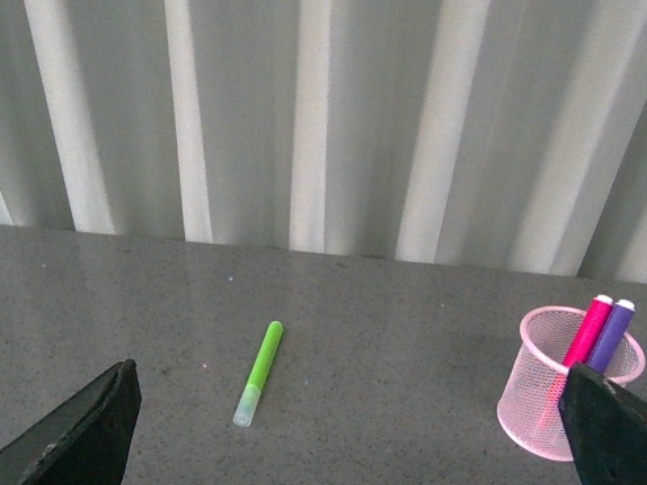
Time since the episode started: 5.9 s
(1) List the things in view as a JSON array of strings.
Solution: ["green marker", "pink mesh cup", "pink marker", "purple marker", "grey speckled surface", "pale curtain", "dark gripper fingers"]
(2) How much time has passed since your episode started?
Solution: 5.9 s
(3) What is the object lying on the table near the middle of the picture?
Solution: A green marker
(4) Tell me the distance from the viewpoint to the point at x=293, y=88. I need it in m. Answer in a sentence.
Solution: The point at x=293, y=88 sits about 0.613 metres away.
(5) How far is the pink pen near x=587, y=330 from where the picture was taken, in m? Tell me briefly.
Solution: 0.413 metres, roughly.
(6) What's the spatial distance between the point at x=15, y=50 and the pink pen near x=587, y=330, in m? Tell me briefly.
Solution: About 0.689 metres, straight-line.
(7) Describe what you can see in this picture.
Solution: A green marker lies on a speckled dark grey surface, with a pink mesh cup holding a pink and a purple marker to the right, a pale curtain behind, and dark gripper fingers at the lower edges.
